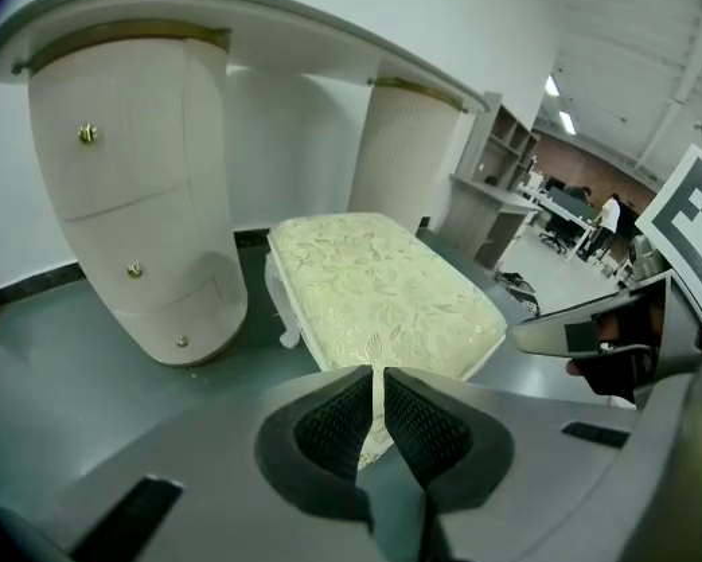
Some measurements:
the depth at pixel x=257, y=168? About 69.3 cm.
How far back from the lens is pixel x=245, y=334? About 58.2 cm.
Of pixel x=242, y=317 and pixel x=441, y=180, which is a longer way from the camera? Pixel x=441, y=180.
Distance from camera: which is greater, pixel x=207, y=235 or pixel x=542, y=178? Pixel x=542, y=178.
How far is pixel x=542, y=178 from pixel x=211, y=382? About 461.2 cm.
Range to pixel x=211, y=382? About 46.6 cm.
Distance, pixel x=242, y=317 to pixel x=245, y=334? About 5.0 cm.
